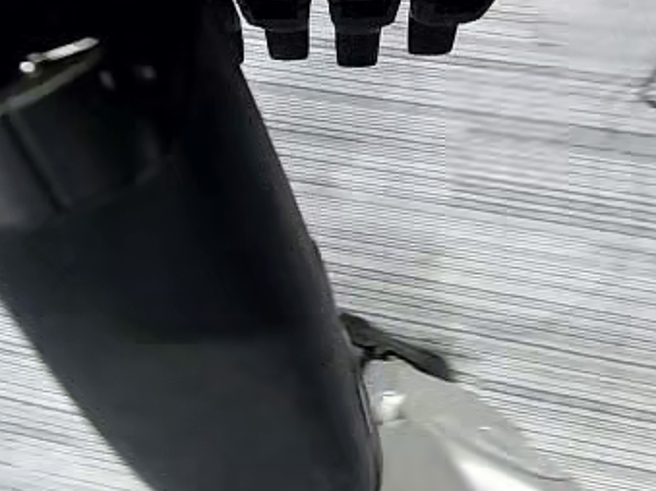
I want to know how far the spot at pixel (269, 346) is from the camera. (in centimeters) 8.1 centimeters
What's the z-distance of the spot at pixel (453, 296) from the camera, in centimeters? 63.7 centimeters
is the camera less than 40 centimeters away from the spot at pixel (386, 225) No
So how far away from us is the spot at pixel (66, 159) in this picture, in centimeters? 5.5 centimeters
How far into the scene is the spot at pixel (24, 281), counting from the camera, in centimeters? 6.3 centimeters
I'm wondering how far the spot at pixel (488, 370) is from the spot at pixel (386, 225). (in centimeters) 18.6 centimeters
